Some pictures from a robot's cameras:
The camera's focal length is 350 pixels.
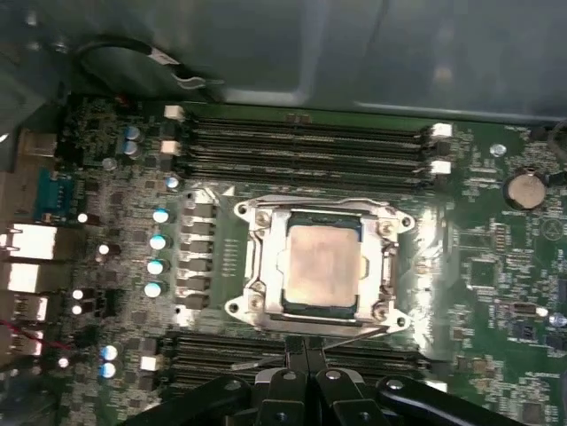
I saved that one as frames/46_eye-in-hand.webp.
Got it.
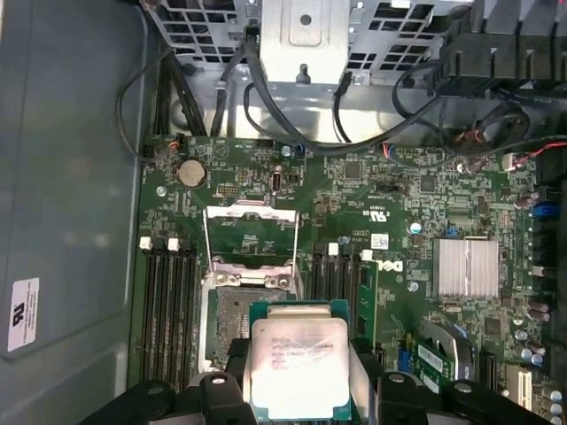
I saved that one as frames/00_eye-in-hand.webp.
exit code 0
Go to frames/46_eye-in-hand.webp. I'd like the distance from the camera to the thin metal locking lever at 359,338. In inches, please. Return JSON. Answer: {"answer_in": 7.6}
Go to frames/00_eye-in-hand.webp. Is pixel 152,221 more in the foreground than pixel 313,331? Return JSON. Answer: {"answer": false}
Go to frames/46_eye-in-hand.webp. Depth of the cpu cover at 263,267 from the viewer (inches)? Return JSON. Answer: {"answer_in": 7.7}
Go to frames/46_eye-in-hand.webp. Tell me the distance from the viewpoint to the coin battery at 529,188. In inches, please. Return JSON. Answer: {"answer_in": 7.7}
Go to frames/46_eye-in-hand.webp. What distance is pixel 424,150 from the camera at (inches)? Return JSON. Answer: {"answer_in": 7.7}
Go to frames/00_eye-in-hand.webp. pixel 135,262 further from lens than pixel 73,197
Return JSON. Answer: {"answer": true}
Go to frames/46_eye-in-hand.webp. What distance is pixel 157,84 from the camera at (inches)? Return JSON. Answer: {"answer_in": 7.7}
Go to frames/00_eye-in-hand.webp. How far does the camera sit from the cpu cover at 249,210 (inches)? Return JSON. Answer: {"answer_in": 10.3}
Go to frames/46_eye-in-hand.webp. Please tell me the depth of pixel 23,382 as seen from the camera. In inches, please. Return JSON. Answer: {"answer_in": 7.4}
